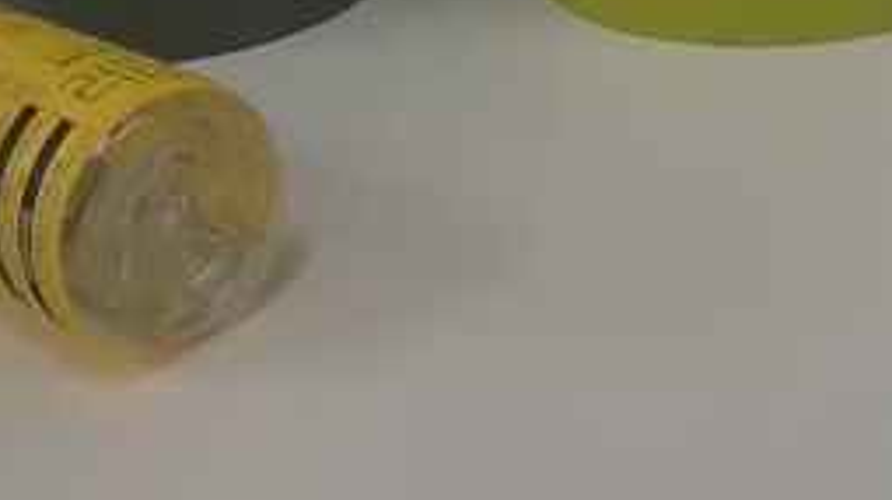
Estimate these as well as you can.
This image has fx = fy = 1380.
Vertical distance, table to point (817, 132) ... 0.0 centimeters
